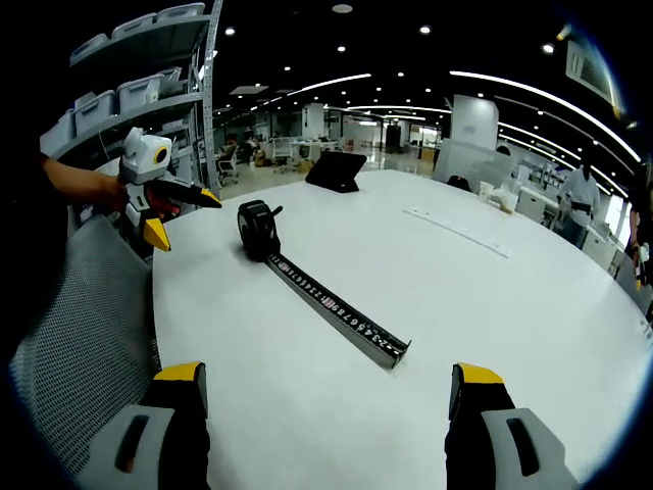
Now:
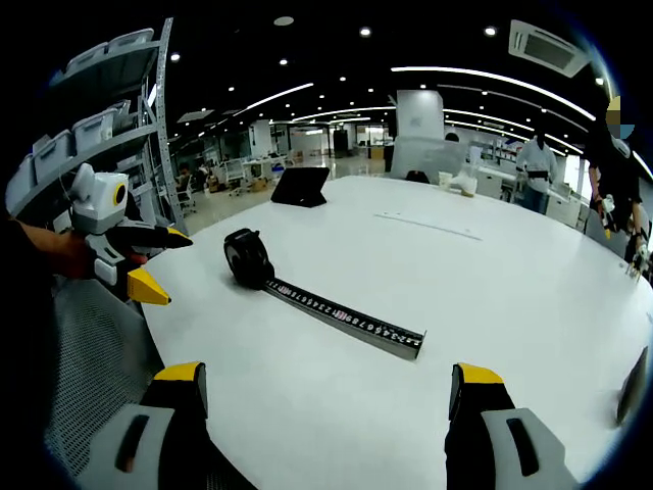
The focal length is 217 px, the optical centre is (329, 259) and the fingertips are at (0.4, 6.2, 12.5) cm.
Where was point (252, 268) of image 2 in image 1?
[258, 240]
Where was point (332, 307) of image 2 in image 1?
[322, 293]
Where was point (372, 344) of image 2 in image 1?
[352, 341]
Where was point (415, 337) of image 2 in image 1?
[397, 344]
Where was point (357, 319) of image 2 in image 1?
[343, 310]
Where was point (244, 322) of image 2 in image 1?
[236, 289]
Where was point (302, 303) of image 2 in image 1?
[296, 283]
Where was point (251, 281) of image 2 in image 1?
[254, 252]
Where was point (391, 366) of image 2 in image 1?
[362, 370]
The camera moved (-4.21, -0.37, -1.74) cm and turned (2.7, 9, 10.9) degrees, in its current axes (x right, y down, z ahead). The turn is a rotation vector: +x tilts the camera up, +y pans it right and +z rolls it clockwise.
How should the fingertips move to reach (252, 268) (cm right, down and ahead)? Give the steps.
Same point in image 1: (258, 240)
Lens distortion: small
With the camera's turn undone = (258, 240) rotated by (-2.7, -9, -10.9) degrees = (217, 267)
Parallax in x = 217 - 252 = -35 px
Pixels from centre = 217 - 329 = -112 px
Depth = (focal length * move right - pixels from centre * move ahead) / parallax = (217 * (-4.21) - (-112) * (-1.74)) / (-35) = (-913.57 - 194.88) / (-35) = -1108.45 / (-35) = 31.7 cm
Right of the camera: about -11.8 cm
Down from the camera: about 1.4 cm
From the fingertips = (right, down, depth) - fingertips = (-11.8, 1.4, 31.7) - (0.4, 6.2, 12.5) = (-12.2, -4.8, 19.2) cm
Between the fingers? no
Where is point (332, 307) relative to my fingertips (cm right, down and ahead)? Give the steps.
Same point in image 1: (322, 293)
Lens distortion: small
With the camera's turn undone = (322, 293) rotated by (-2.7, -9, -10.9) degrees = (295, 308)
Parallax in x = 295 - 332 = -37 px
Pixels from centre = 295 - 329 = -34 px
Depth = (focal length * move right - pixels from centre * move ahead) / parallax = (217 * (-4.21) - (-34) * (-1.74)) / (-37) = (-913.57 - 59.16) / (-37) = -972.73 / (-37) = 26.3 cm
Right of the camera = (x - centre x) * depth / focal length = (332 - 329) * 26.3 / 217 = 0.4 cm
Down from the camera = (y - centre y) * depth / focal length = (307 - 259) * 26.3 / 217 = 5.8 cm
From the fingertips = (right, down, depth) - fingertips = (0.4, 5.8, 26.3) - (0.4, 6.2, 12.5) = (0.0, -0.4, 13.8) cm
Between the fingers? no
